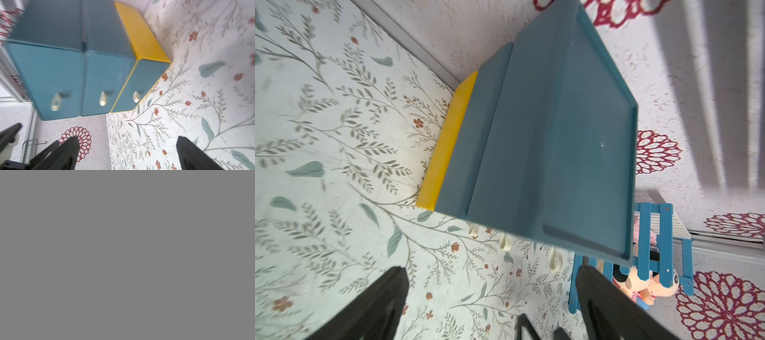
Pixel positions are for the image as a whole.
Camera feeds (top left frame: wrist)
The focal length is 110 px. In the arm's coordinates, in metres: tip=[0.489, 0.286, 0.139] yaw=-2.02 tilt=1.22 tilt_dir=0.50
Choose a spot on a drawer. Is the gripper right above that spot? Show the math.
Drawer: at (49, 68)
Spot straight below the gripper: (210, 128)
Gap right in the picture ≈ -0.056 m
Gap up in the picture ≈ 0.068 m
Picture right, in the arm's axes = (cos(yaw), sin(yaw)) = (cos(-2.02), sin(-2.02)) = (-0.434, -0.901)
Picture up, in the arm's axes = (-sin(yaw), cos(yaw)) = (0.901, -0.434)
Move = gap right · picture right + gap up · picture up = -0.056 · (-0.434, -0.901) + 0.068 · (0.901, -0.434) = (0.086, 0.021) m
New position = tip + move = (0.489, 0.286) + (0.086, 0.021) = (0.575, 0.307) m
Length of the move = √(0.086² + 0.021²) = 0.089 m
Lined up (within 0.02 m)? 0.089 ≥ 0.02, so no
